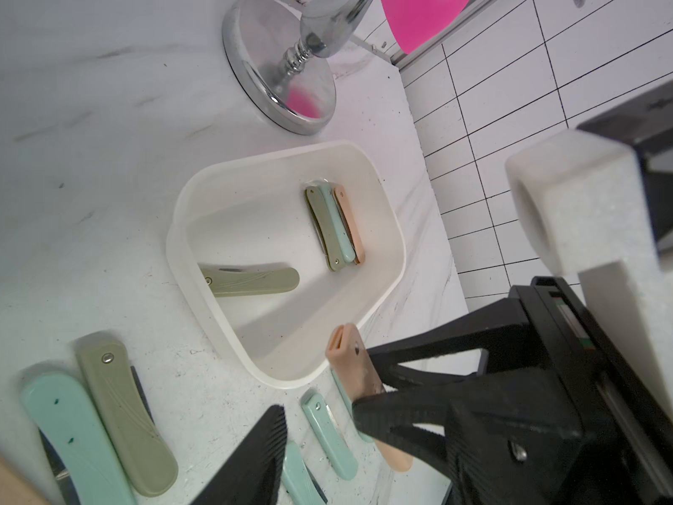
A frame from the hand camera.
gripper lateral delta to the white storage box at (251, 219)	Left by 4.0 inches.
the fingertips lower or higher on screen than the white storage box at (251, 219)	Lower.
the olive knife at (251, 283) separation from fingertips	7.6 inches.
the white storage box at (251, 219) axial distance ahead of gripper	8.0 inches.
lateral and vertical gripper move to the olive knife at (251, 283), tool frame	Left by 3.8 inches, down by 2.1 inches.
